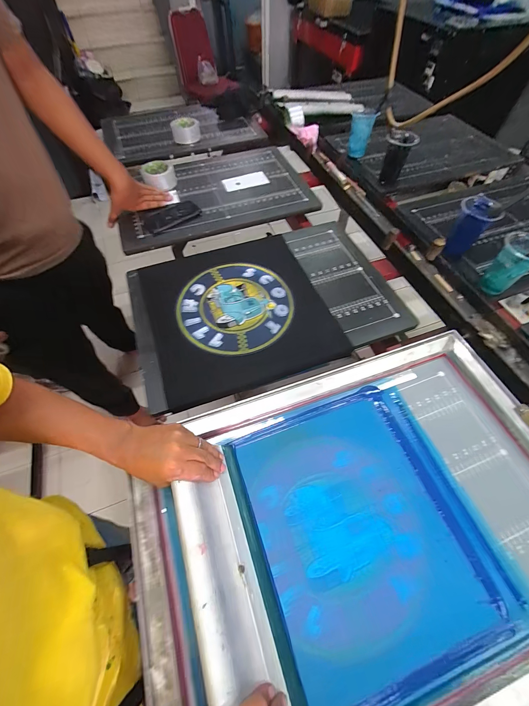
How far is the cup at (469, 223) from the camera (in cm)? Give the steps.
Opposite edges: (442, 255), (497, 202)
Physical span ≈ 18.8 cm
Span in the image = √((497 - 442)² + (255 - 202)²) = 76 px
Focal length ≈ 280 px
Distance = focal length × physical span / span in the image = 280 × 18.8 / 76 = 69.3 cm
